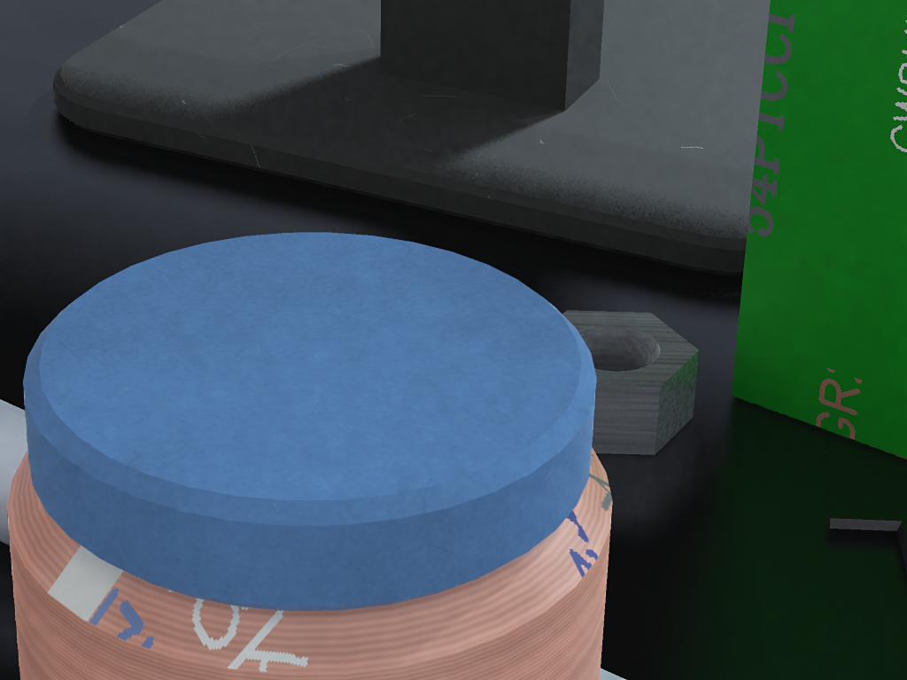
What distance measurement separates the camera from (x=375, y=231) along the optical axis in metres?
0.585

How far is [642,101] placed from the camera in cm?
63.5

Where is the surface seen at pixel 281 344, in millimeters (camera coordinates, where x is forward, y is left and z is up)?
(290, 21, -1)

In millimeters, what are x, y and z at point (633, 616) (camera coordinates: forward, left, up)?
(446, -34, -52)

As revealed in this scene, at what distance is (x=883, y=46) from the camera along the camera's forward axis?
18.17 inches

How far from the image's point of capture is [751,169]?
0.599 meters

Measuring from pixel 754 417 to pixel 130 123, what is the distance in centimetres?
20.1

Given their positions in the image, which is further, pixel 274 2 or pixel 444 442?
pixel 274 2

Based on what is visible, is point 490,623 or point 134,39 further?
point 134,39

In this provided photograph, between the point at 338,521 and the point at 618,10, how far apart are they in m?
0.454

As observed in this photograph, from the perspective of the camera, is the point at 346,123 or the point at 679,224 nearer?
the point at 679,224

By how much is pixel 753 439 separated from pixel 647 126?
0.142 m

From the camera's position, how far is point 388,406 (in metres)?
0.278

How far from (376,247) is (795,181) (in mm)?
191

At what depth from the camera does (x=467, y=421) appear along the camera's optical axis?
27.6cm

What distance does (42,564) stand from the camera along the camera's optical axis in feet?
0.920

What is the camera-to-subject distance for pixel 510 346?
0.957 ft
